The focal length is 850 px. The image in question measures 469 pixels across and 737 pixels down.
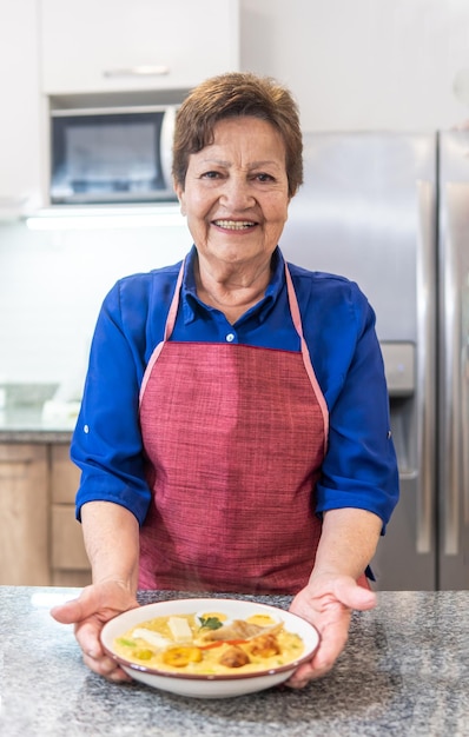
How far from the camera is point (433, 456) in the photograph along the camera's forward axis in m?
2.43

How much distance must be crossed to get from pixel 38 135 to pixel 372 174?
1.12 m

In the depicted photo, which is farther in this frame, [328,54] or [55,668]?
[328,54]

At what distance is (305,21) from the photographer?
3125 mm

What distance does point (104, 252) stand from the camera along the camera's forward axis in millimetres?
3178

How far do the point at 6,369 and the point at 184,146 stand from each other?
2090 millimetres

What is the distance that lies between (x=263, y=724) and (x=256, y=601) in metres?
0.36

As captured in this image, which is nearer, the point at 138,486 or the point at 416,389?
the point at 138,486

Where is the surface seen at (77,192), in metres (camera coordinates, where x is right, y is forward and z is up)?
(-0.51, 2.77, 0.57)

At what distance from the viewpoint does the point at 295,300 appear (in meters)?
1.38

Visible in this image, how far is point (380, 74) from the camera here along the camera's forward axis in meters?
3.09

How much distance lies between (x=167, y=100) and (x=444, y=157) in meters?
0.97

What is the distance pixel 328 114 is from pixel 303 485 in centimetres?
214

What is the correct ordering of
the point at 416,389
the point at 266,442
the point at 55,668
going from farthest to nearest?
the point at 416,389
the point at 266,442
the point at 55,668

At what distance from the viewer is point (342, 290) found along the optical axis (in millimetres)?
1397

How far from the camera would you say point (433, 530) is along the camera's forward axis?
244 centimetres

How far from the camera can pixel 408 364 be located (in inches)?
95.2

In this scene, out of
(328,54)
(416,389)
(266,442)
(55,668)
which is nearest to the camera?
(55,668)

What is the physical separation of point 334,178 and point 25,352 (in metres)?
1.41

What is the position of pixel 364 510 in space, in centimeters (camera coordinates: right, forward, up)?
(19, 122, -20)

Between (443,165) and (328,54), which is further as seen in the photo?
(328,54)

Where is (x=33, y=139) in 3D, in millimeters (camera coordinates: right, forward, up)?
(-662, 2807, 755)

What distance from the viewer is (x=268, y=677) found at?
0.77 metres
